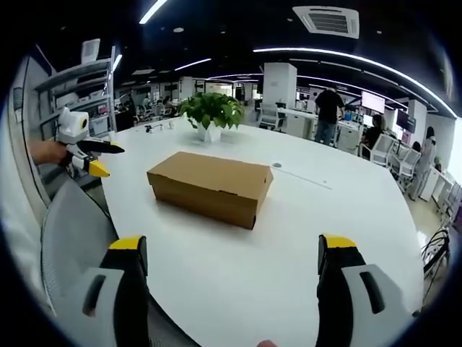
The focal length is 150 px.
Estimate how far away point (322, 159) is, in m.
0.701
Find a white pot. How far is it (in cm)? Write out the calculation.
Position in the image: (211, 135)
Opposite edges: (199, 133), (221, 132)
Size in pixels = sqrt((221 - 199)^2 + (133 - 132)^2) = 22 px
Physical size ≈ 13.7 cm
Depth = focal length * physical size / size in pixels = 150 * 13.7 / 22 = 93.4 cm
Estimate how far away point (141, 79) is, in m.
4.970
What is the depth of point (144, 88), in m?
5.225
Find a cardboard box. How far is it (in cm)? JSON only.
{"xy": [221, 189], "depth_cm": 30.6}
